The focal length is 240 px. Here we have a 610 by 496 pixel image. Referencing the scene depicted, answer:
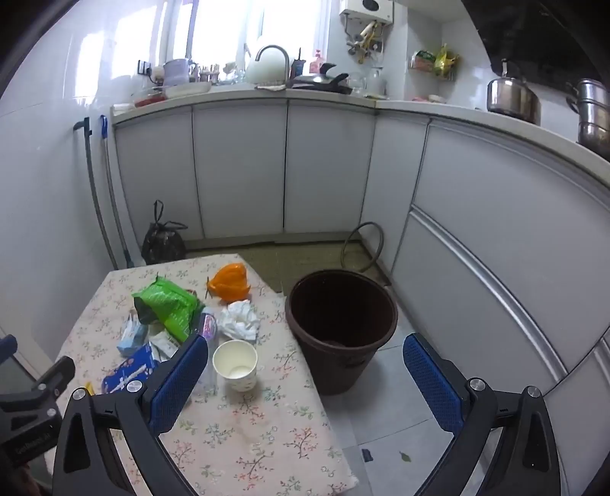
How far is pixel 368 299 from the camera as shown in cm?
61.4

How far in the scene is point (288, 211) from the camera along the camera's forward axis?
3.626 feet

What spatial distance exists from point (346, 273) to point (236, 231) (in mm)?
697

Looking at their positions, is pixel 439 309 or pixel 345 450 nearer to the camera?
pixel 345 450

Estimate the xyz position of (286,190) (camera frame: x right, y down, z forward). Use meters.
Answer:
(-0.094, -0.354, 1.037)

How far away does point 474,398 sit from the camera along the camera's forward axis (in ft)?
0.178

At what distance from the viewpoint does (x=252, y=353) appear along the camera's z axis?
0.363 metres

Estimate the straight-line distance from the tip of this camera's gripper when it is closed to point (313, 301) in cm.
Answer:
51.9

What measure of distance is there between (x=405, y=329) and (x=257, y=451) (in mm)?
714

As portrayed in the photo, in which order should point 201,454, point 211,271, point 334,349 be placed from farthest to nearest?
point 211,271
point 334,349
point 201,454

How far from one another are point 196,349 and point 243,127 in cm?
97.9

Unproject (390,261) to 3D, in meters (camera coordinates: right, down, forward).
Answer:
(0.352, -0.023, 0.942)

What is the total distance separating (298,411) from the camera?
0.341 m

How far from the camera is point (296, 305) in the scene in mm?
571

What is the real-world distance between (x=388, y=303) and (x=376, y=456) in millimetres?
424

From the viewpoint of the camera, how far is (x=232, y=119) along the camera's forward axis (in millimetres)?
790

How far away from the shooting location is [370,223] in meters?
1.058

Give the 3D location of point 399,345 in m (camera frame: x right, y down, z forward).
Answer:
(0.332, 0.278, 0.763)

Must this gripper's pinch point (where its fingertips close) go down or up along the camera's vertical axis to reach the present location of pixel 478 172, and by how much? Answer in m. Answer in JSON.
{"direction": "up", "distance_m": 0.276}

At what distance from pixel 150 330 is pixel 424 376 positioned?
0.500 metres

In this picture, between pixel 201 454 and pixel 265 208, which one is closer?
pixel 201 454

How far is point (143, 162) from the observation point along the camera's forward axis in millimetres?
783

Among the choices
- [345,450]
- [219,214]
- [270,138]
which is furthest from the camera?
[219,214]

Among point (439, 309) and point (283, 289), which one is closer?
point (439, 309)

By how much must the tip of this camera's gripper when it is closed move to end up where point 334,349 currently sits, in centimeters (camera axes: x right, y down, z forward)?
(5.0, 11.8, 29.3)

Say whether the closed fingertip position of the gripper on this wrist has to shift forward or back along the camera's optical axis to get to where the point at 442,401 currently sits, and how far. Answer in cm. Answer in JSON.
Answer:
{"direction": "back", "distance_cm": 6.4}

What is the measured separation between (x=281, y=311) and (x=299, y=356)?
12.4 cm
